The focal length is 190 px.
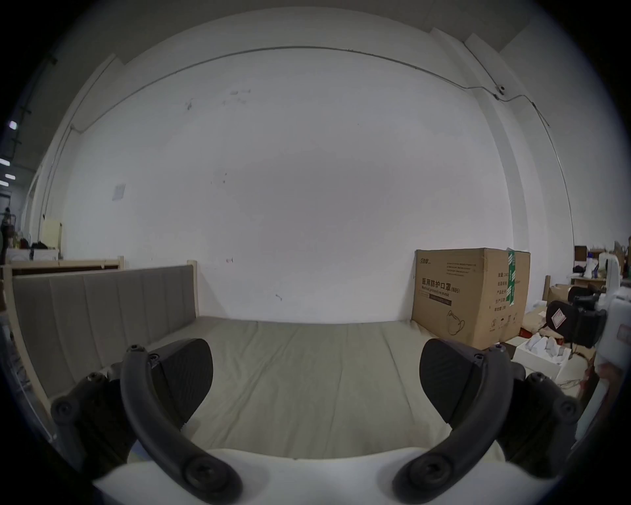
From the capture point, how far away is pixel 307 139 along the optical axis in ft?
3.868

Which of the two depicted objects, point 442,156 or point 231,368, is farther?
point 442,156

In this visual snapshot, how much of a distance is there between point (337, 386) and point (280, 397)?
0.189 metres

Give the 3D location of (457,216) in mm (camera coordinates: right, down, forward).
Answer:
(1159, -301, 1224)

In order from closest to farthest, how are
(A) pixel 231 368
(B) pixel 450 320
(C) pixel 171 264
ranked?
(A) pixel 231 368 < (B) pixel 450 320 < (C) pixel 171 264

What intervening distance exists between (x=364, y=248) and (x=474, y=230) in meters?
1.065

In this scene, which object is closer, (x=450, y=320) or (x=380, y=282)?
(x=450, y=320)

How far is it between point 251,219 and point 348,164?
2.475ft

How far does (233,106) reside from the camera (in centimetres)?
115.5

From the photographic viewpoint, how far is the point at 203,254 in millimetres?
1131

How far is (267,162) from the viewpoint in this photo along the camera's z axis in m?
1.163

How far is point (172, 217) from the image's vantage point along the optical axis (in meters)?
1.118

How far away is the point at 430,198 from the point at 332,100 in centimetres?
111.1

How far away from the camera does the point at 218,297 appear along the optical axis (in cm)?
113.2

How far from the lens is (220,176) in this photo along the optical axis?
3.753 feet

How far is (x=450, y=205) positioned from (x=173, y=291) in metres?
2.002

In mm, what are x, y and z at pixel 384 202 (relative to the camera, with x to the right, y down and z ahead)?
(470, -349, 1197)

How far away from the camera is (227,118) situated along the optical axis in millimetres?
1151

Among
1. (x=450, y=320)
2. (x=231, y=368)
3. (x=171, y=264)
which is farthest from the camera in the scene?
(x=171, y=264)

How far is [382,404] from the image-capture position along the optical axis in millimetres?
408

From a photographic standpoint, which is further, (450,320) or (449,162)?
(449,162)

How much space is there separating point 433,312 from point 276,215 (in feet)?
3.766

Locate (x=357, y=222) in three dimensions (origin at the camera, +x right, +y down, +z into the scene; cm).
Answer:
(26.9, -19.9, 118.7)
